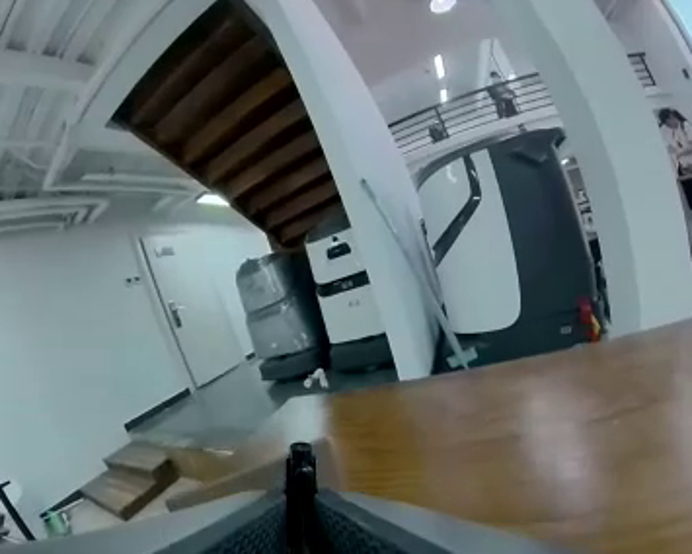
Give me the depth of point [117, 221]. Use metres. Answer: 2.72
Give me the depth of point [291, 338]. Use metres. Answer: 2.12
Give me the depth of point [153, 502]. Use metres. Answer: 1.33
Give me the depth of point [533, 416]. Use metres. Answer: 0.31
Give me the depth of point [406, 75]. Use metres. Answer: 4.62
